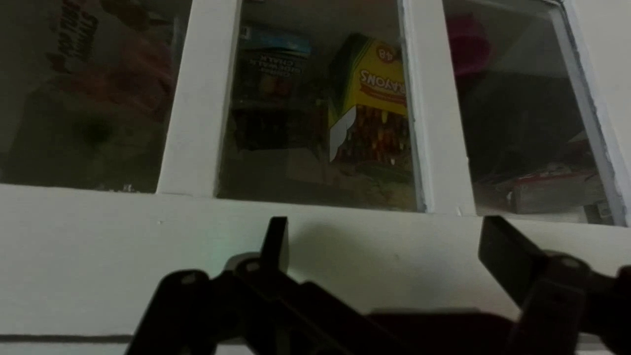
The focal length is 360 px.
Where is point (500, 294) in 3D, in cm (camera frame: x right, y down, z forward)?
(9.1, 5.7, 18.1)

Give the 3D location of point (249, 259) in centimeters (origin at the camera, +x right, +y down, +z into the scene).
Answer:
(-2.3, 2.6, 11.8)

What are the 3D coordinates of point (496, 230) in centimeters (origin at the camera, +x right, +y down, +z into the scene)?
(7.2, 2.1, 14.7)

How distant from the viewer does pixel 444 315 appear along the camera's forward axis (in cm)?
9.5

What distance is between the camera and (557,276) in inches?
4.24

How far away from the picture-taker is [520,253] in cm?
13.0

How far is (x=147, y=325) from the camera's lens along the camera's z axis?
0.088 meters

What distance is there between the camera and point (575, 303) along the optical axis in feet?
0.294

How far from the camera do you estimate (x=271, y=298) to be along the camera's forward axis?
96 millimetres

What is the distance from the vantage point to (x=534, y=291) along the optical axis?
0.095 m

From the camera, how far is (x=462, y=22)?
0.349m

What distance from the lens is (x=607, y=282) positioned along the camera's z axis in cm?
11.5
